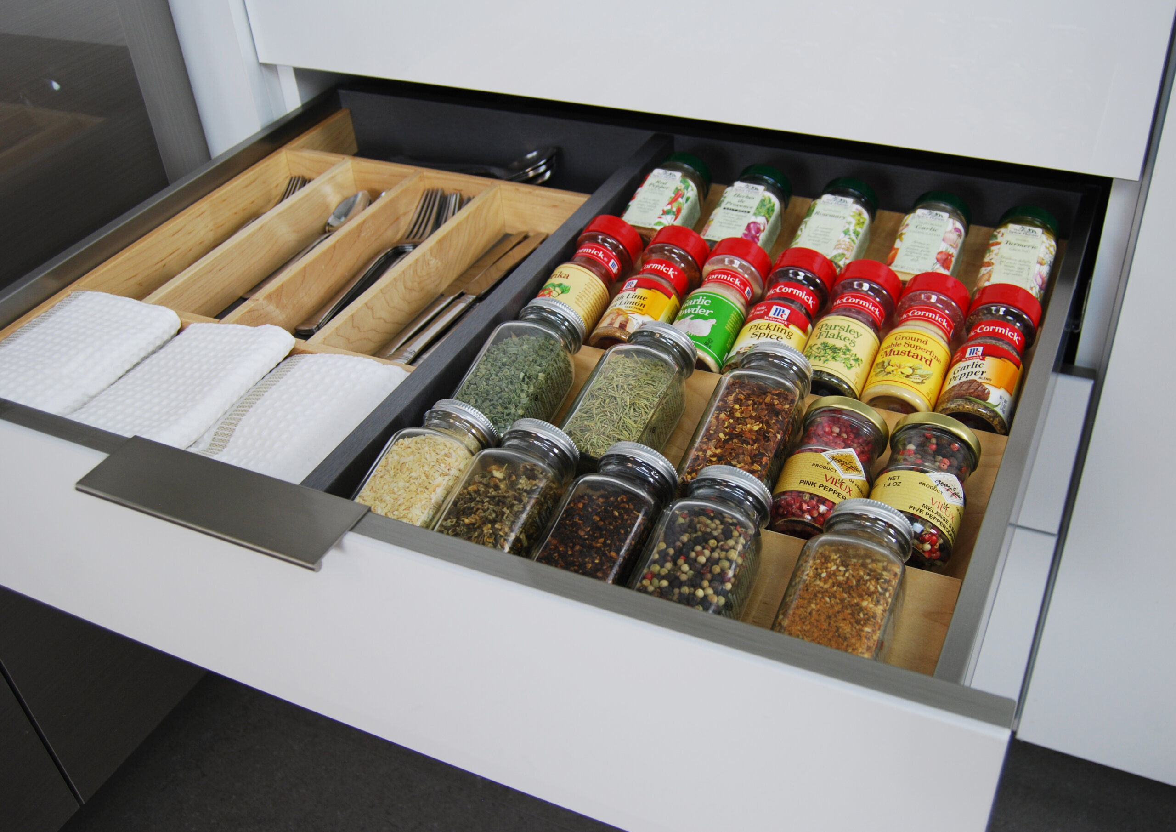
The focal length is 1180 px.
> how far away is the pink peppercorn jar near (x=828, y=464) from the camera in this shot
65.0 cm or so.
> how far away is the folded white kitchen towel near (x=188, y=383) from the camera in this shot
74.1 cm or so.
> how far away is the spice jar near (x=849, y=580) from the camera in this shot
58.5 cm or so.
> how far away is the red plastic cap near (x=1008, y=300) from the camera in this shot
72.5 cm or so.
